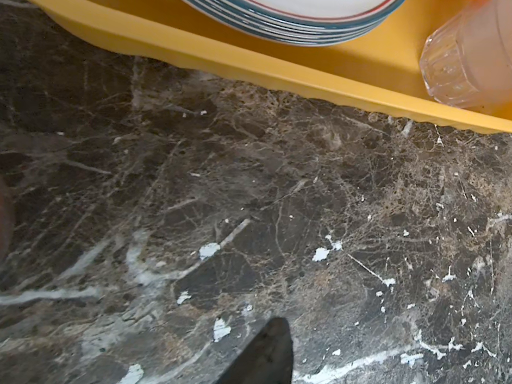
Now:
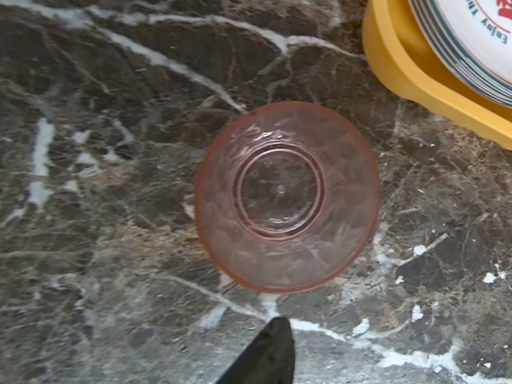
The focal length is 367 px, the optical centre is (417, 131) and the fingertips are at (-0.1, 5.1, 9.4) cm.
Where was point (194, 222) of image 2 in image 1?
out of view
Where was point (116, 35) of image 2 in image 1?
out of view
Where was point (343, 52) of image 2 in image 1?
[6, 3]
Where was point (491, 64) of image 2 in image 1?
out of view
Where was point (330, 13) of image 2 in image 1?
out of view
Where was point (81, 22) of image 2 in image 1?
out of view
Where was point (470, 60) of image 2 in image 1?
out of view
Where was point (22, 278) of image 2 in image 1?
out of view
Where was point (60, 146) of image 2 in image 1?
out of view
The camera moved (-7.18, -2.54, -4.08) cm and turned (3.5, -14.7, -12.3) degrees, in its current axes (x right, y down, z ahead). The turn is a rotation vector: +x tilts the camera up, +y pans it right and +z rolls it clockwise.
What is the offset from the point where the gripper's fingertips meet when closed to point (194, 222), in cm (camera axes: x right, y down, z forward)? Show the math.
Match in image 1: out of view, so can't triangulate
Estimated depth ≈ 14.6 cm
Right of the camera ≈ -8.9 cm
Down from the camera ≈ 3.4 cm
Offset = (right, down, depth) - fingertips = (-8.9, 3.4, 14.6) - (-0.1, 5.1, 9.4) = (-8.8, -1.7, 5.2) cm
Between the fingers? no
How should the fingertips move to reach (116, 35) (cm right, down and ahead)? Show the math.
Match in image 1: out of view, so can't triangulate
Estimated depth ≈ 19.5 cm
Right of the camera ≈ -16.0 cm
Down from the camera ≈ -4.8 cm
Offset = (right, down, depth) - fingertips = (-16.0, -4.8, 19.5) - (-0.1, 5.1, 9.4) = (-15.9, -9.9, 10.1) cm
Between the fingers? no
